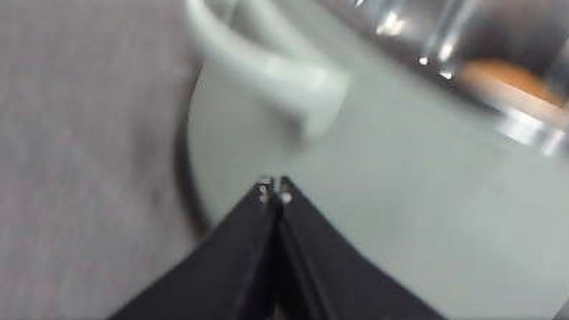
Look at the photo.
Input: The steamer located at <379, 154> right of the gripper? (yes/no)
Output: yes
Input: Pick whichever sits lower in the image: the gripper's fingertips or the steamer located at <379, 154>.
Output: the gripper's fingertips
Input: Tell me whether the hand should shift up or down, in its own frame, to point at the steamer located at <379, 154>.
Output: down
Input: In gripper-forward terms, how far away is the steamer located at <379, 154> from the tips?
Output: 8 centimeters
